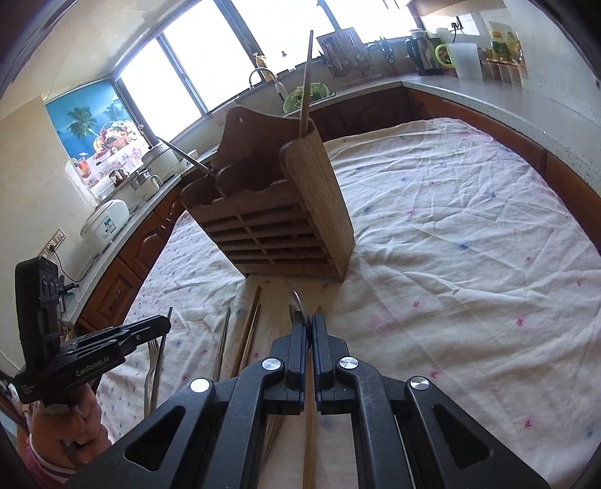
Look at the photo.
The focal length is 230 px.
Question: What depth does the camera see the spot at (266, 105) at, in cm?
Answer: 141.1cm

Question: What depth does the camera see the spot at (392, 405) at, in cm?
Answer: 6.3cm

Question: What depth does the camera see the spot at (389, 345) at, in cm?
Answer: 16.2cm

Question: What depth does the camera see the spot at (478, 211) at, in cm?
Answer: 20.2cm

